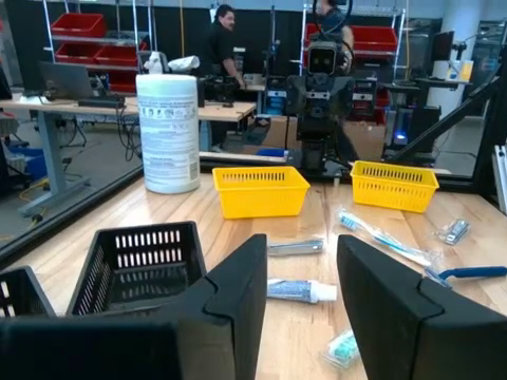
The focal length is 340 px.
<question>How far forward of the tool tip is the white toothpaste tube at (x=311, y=291), along the tool axis? A rough figure will do.</question>
<answer>approx. 21 cm</answer>
<question>How far forward of the tool tip is the thin blue razor handle at (x=480, y=270), along the tool axis? A rough figure will do.</question>
<answer>approx. 27 cm</answer>
<question>I'd like to know the vertical offset, gripper frame, from my fingers' line to the thin blue razor handle at (x=480, y=270). A rough figure will do.</question>
<answer>18 cm down</answer>
<question>How far is the white toothpaste tube at (x=311, y=291) displaced vertically from the end effector's aim, in the end effector frame? A rough figure will do.</question>
<answer>17 cm down</answer>
